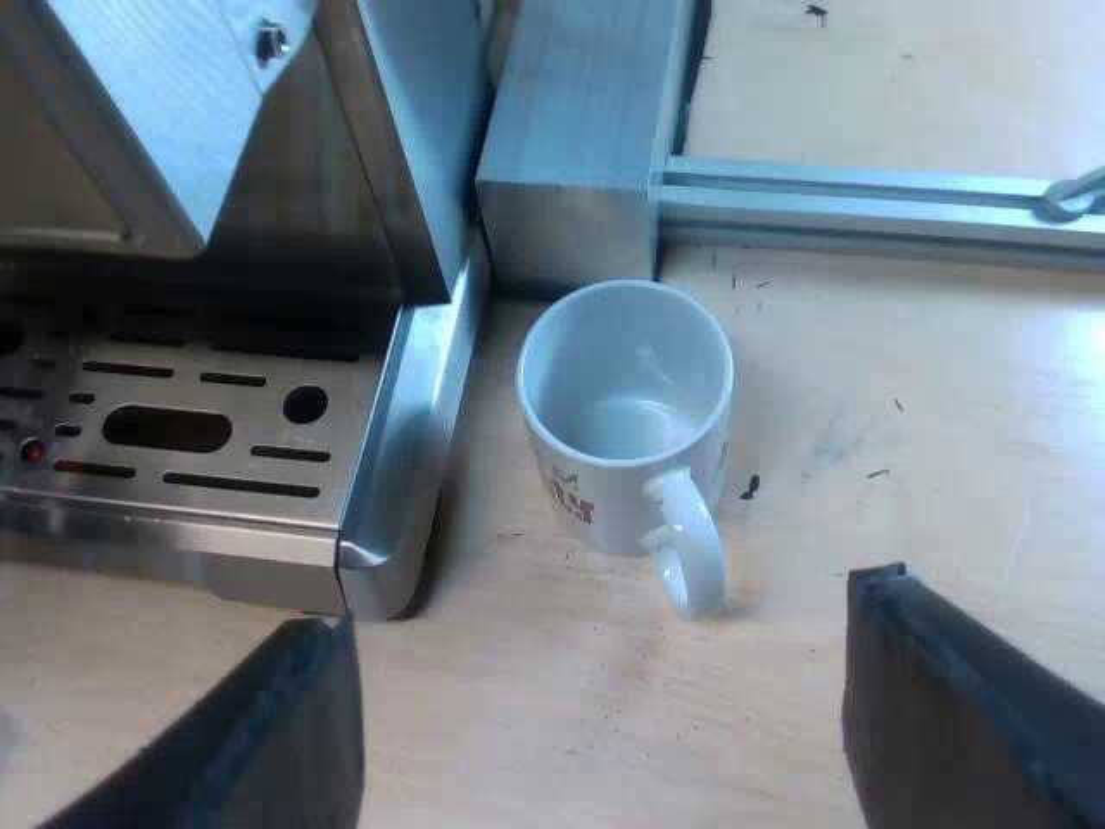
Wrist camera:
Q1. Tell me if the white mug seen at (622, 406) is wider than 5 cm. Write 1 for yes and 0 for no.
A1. 1

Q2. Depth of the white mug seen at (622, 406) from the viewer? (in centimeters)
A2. About 46.8 cm

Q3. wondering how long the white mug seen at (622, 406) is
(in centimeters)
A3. About 11.6 cm

